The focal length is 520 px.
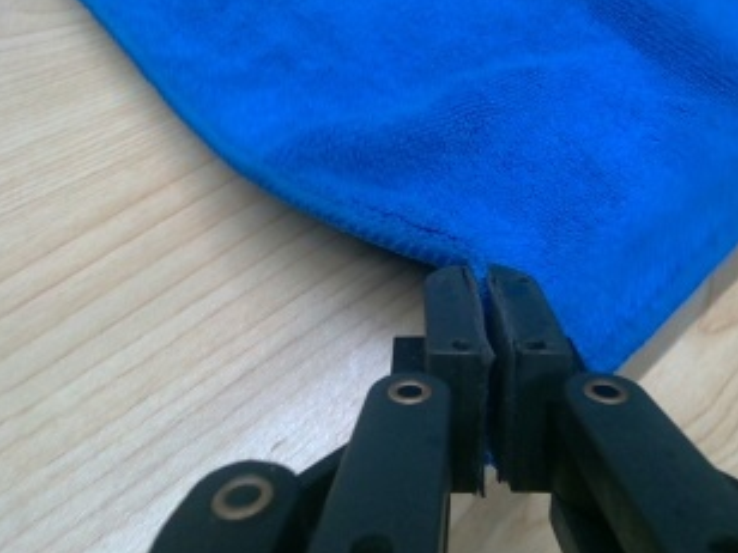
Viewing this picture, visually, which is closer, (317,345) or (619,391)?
(619,391)

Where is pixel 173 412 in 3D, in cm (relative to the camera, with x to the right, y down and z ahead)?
(-4.6, 3.2, 12.7)

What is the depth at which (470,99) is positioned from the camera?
0.523 feet

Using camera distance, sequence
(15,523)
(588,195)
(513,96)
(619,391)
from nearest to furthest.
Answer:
(619,391)
(15,523)
(588,195)
(513,96)

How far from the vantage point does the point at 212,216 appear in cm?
15.4

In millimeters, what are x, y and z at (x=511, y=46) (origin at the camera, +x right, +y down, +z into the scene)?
(49, -79, 174)

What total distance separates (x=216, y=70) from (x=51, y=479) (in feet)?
0.415

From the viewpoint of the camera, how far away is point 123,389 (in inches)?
5.15

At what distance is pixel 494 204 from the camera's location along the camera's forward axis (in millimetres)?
138

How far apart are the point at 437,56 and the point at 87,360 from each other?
13.8 centimetres

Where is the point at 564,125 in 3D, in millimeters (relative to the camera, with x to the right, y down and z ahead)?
(61, -47, 155)

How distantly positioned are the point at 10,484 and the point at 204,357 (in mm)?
47

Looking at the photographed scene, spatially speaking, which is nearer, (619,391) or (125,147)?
(619,391)

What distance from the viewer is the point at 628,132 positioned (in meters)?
0.154

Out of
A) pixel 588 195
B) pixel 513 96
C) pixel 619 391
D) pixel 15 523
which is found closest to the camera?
pixel 619 391

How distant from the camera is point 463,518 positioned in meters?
0.113

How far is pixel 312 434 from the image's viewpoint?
0.123 metres

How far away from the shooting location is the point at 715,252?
0.131 meters

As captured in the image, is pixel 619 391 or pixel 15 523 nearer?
pixel 619 391

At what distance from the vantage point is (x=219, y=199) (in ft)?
0.513

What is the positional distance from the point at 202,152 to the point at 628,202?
0.416 ft

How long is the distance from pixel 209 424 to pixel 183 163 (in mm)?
81
